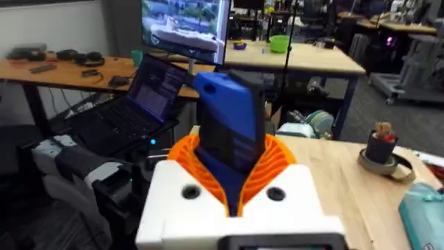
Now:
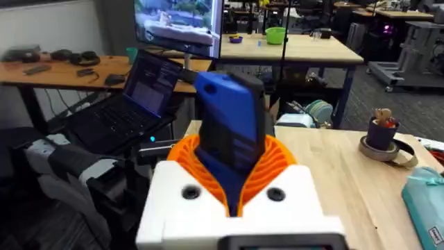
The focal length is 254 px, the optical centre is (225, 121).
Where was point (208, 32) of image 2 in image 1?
[213, 38]
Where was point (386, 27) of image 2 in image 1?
[389, 39]
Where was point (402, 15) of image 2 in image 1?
[405, 28]
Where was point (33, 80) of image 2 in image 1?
[38, 79]
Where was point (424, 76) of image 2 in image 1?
[425, 89]
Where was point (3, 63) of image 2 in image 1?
[8, 61]
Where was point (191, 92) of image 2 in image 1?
[194, 97]
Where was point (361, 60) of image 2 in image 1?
[363, 71]
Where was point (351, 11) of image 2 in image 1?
[355, 22]
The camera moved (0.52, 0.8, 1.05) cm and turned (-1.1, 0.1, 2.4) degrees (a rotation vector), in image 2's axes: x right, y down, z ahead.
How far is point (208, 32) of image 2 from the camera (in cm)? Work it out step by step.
In image 1: (213, 38)
Lens distortion: small
With the camera's turn undone = (213, 38) rotated by (1.1, -0.1, -2.4) degrees = (209, 33)
Parallax in x = 209 - 208 = 1 px, too small to triangulate
Estimated depth ~ 139.9 cm
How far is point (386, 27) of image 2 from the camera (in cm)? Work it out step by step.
In image 1: (389, 39)
Lens distortion: small
With the camera's turn undone = (389, 39) rotated by (1.1, -0.1, -2.4) degrees = (386, 27)
Parallax in x = 386 - 386 = 0 px, too small to triangulate
Estimated depth ~ 433.9 cm
